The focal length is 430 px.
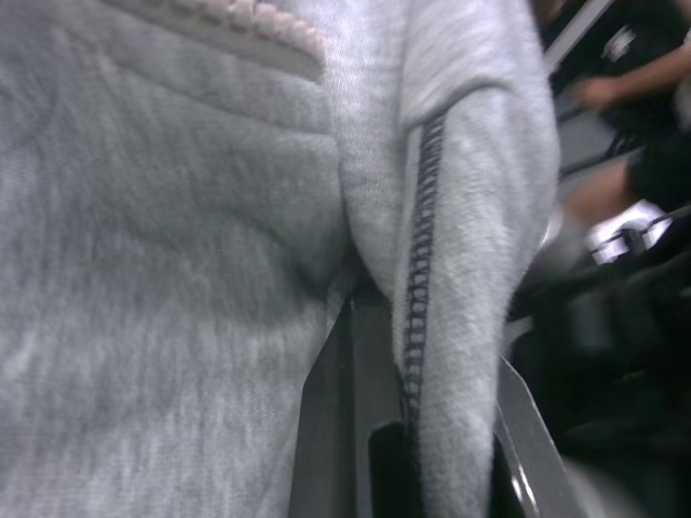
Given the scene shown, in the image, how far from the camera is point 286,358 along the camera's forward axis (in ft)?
0.27

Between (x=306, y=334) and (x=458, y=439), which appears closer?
(x=458, y=439)

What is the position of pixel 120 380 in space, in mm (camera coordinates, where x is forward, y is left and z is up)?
(67, 36, -19)

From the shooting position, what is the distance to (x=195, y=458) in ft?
0.23

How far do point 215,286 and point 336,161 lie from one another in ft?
0.10

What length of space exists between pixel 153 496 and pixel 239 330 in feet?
0.10

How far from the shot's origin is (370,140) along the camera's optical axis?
75mm

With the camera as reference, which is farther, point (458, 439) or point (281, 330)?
point (281, 330)

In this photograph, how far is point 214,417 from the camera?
0.240 ft

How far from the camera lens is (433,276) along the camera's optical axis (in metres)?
0.06

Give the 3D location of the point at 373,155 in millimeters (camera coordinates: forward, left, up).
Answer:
(74, -5, 18)

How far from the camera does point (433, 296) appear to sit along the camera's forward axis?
2.38 inches

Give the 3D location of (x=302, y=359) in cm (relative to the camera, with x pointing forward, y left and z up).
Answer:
(8.3, 0.8, -1.9)

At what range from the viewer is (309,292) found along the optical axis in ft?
0.28

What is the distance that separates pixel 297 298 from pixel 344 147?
0.100ft

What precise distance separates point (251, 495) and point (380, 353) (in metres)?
0.04

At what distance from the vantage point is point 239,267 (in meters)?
0.08

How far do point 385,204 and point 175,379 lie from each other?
4.6cm

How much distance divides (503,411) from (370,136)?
49 millimetres

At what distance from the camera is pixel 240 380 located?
76mm
